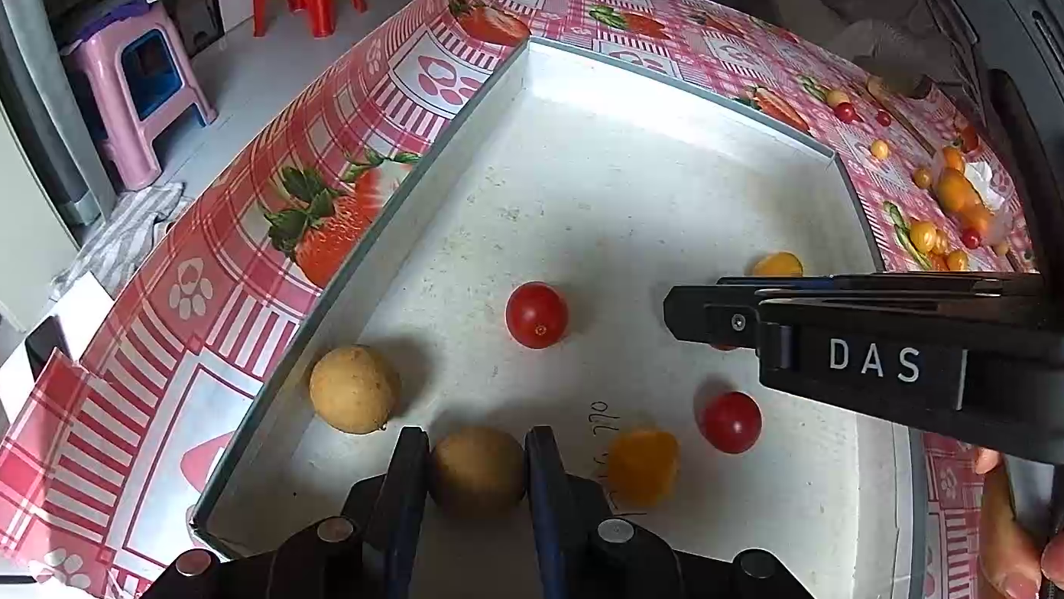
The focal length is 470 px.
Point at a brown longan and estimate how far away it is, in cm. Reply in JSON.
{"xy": [479, 470], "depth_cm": 10.8}
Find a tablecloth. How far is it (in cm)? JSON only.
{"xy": [665, 18], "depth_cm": 42.5}
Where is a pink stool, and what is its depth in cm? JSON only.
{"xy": [134, 79], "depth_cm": 87.0}
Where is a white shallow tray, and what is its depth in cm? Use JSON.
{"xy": [627, 179], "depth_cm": 21.8}
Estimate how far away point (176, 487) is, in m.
0.108
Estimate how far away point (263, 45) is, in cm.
149.0
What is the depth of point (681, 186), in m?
0.221
